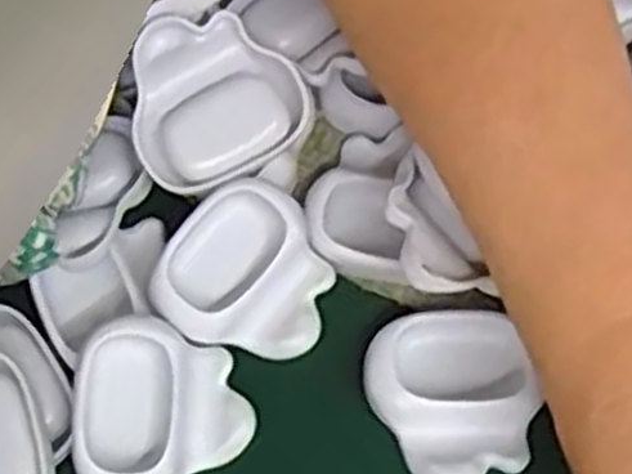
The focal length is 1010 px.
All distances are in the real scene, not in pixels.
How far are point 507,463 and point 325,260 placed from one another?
95mm

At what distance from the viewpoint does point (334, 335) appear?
0.368m

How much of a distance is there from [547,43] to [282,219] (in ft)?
0.353

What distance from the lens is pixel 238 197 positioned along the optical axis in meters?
0.364

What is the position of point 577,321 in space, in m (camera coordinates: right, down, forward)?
(0.077, 0.025, 0.306)

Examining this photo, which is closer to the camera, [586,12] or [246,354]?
[586,12]

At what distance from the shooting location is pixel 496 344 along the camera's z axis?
365mm

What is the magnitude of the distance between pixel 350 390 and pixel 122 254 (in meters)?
0.098

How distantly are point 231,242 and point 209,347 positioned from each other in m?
0.038

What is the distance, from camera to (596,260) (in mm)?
306

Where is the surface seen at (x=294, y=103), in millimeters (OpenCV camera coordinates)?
(-8, -48, 370)

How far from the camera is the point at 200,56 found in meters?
0.370

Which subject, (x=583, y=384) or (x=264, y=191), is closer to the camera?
(x=583, y=384)

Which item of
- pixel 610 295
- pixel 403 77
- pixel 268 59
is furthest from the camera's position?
pixel 268 59

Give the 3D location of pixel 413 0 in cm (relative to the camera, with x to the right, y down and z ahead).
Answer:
(3.1, -7.5, 32.6)

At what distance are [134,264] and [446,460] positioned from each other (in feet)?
0.435

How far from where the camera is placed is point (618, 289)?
0.302m

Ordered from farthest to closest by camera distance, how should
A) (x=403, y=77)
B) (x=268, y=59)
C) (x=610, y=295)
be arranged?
1. (x=268, y=59)
2. (x=403, y=77)
3. (x=610, y=295)

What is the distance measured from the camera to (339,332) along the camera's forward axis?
14.53 inches

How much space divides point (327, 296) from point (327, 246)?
19mm

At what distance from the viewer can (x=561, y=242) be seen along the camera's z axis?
0.309 m

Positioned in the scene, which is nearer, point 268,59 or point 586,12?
point 586,12

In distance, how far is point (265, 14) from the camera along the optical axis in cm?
38.3
